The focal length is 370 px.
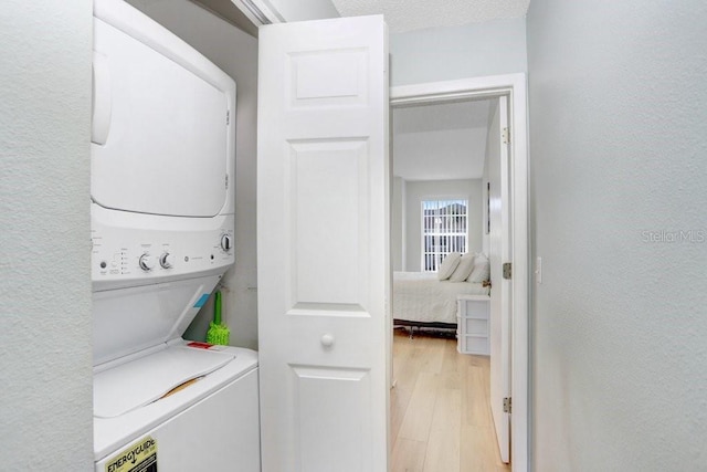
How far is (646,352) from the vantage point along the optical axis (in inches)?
27.5

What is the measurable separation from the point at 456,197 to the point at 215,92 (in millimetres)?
7293

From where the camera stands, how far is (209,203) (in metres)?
1.40

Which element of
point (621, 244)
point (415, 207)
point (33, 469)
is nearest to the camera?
point (33, 469)

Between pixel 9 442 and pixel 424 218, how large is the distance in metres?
8.19

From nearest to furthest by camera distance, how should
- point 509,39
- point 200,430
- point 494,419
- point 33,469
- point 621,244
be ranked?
point 33,469
point 621,244
point 200,430
point 509,39
point 494,419

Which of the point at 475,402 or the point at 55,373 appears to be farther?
the point at 475,402

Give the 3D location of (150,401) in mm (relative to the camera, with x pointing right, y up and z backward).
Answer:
(-558, -456, -1021)

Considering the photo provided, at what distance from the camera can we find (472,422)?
2441 millimetres

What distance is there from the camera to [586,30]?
3.31 ft

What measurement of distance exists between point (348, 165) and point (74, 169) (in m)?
0.88

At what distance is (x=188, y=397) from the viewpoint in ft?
3.54

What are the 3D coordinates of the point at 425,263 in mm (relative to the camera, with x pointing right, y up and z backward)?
(1647, -629, -8445)

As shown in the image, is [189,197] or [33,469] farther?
[189,197]

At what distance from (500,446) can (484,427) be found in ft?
1.13

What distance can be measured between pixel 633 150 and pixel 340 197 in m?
0.89

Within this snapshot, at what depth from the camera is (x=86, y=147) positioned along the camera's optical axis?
0.70m

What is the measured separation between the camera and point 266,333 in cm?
145

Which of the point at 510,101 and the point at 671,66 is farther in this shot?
the point at 510,101

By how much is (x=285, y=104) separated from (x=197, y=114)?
1.06 ft

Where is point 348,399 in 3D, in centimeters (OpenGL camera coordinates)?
(-2, -62, -140)

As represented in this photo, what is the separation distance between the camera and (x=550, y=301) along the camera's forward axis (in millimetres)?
1448

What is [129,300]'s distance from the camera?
115cm
